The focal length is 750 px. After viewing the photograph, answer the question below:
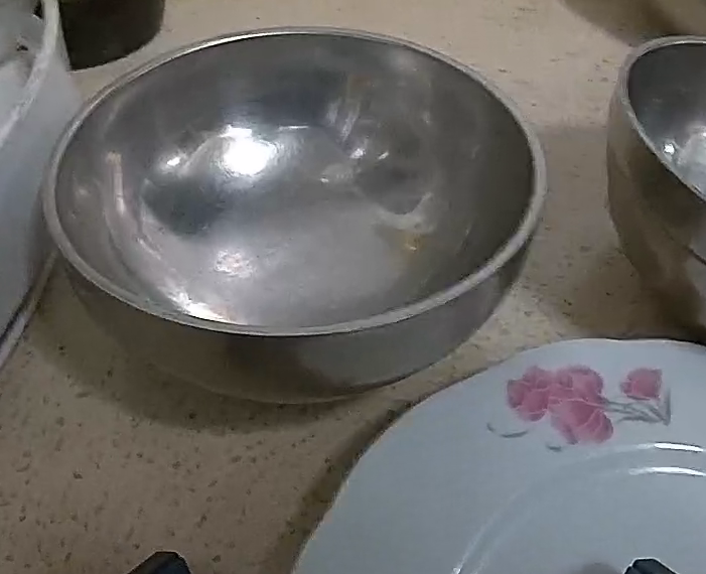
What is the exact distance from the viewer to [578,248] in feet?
0.752

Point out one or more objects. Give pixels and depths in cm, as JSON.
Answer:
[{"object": "plate", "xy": [625, 525], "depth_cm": 15.5}, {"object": "counter", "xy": [132, 464], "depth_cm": 17.2}]

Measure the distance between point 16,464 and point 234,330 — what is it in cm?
8.1

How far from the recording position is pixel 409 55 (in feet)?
0.667

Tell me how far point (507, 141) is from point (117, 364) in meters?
0.116

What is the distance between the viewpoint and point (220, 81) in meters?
0.200

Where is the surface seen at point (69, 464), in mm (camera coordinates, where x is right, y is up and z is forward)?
(-70, -41, 171)

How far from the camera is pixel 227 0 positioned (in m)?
0.340

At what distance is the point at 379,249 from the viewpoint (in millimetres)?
187

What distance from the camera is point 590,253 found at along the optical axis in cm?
22.7

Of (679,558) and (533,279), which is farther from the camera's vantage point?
(533,279)

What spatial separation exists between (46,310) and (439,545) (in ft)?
0.426

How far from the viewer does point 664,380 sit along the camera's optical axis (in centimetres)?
17.5

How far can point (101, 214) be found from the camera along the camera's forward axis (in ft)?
0.557

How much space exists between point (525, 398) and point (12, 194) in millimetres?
134

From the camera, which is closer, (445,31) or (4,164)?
(4,164)

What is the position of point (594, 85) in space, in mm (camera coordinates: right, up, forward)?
(100, 88, 301)

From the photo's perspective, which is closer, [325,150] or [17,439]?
[17,439]
